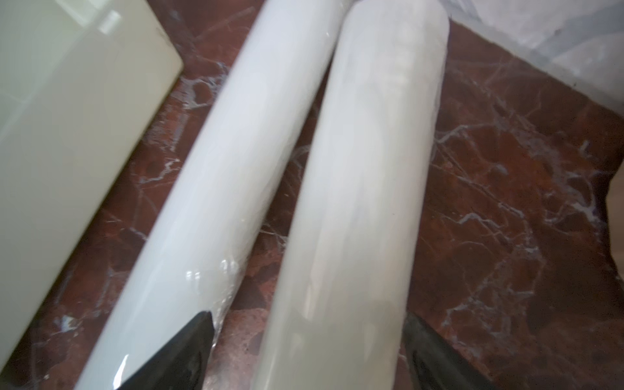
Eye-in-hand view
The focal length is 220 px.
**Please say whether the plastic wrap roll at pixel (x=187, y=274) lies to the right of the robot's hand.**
Nope.

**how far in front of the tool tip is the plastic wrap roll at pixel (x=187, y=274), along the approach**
2.1 cm.

